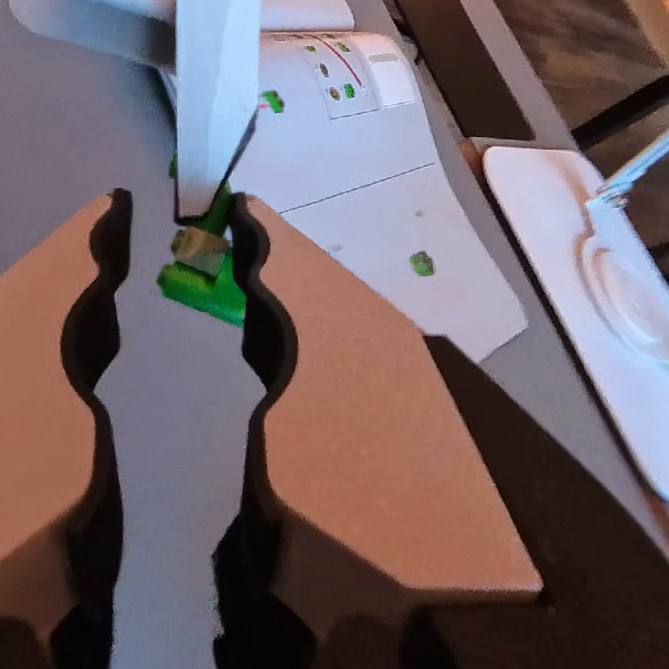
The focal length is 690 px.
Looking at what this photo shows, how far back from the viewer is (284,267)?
4.26 inches

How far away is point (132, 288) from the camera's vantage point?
22.5 centimetres

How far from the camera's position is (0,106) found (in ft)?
0.691

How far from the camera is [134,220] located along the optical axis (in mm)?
236

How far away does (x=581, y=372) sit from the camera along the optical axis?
425mm

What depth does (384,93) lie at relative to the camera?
363mm

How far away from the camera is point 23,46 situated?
0.226 m
